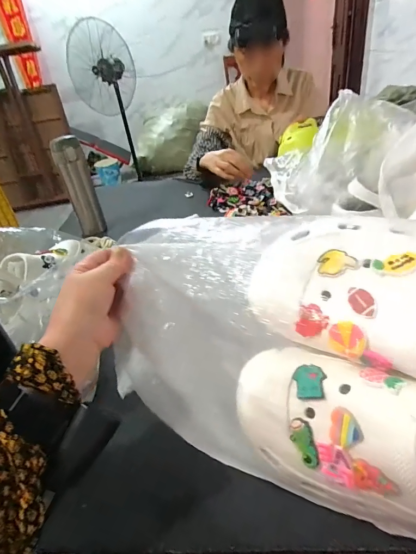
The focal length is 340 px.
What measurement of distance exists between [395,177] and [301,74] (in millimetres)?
737

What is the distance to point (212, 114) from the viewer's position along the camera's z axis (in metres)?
1.16

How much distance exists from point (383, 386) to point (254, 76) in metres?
1.09

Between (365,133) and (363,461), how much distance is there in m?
0.62

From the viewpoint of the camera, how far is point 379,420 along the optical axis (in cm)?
20.4

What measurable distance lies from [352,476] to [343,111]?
668 mm

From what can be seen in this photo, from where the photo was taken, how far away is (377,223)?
255 mm

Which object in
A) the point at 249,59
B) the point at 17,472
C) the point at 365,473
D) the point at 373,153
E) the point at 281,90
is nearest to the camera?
the point at 365,473

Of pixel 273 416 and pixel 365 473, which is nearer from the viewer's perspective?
pixel 365 473

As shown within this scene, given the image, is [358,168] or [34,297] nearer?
[34,297]

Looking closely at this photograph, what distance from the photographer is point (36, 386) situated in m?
0.27

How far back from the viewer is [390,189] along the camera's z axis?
0.57 metres

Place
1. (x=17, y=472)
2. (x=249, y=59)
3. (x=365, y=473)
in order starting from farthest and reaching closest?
(x=249, y=59), (x=17, y=472), (x=365, y=473)

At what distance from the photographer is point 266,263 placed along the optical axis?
0.27 m

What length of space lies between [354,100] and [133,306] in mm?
638

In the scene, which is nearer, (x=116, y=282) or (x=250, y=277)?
(x=250, y=277)

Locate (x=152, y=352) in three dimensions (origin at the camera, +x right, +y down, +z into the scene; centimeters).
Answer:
(-5.7, 7.8, 34.4)

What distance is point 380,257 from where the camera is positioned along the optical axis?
0.757 feet

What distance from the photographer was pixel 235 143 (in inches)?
46.56

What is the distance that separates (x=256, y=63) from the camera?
1.02 m

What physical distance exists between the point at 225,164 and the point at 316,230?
25.57 inches

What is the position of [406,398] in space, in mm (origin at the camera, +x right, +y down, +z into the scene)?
(116, 71, 197)

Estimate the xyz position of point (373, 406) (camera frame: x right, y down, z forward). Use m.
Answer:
(0.103, 0.081, 0.210)
